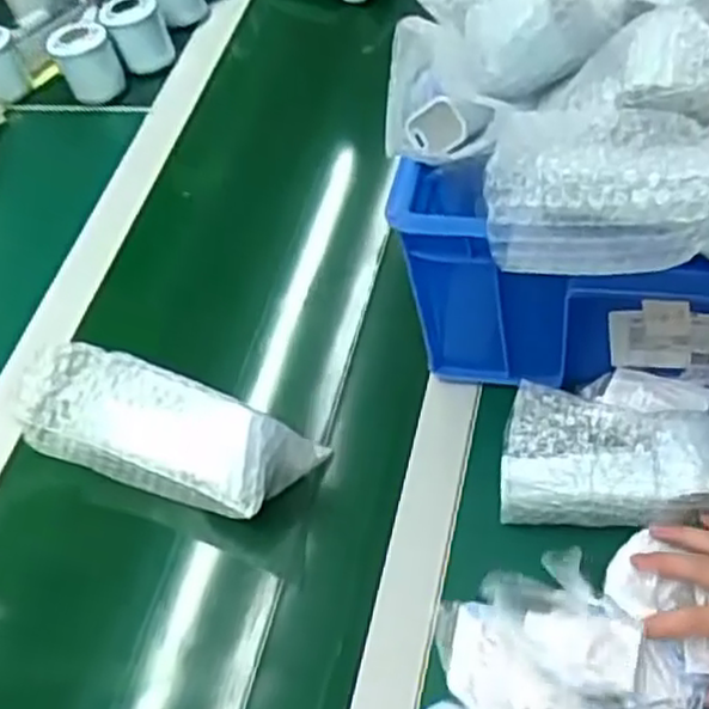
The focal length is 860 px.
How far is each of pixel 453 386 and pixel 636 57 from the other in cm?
27.0

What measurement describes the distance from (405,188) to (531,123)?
8.9 cm

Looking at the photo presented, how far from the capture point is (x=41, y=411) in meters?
0.640

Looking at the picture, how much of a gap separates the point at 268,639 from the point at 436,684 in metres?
0.117

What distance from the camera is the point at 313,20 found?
3.464 ft

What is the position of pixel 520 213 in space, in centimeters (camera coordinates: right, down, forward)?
(9.0, -7.5, 46.0)

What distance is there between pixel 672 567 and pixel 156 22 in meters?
0.772

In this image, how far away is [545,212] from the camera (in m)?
0.454

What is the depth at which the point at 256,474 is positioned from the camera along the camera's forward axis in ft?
1.897

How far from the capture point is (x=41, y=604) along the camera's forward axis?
2.290 feet

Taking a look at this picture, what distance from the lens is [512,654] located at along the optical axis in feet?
1.619

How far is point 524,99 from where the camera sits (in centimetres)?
55.3

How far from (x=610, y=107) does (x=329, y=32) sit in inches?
26.00

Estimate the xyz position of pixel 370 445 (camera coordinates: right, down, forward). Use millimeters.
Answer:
(13, 67, 623)

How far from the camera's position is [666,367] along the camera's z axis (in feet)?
1.927

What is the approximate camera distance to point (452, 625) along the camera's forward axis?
20.88 inches

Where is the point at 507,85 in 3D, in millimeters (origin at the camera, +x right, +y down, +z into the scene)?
(97, -166, 543)

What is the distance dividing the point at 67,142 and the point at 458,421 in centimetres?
53.0
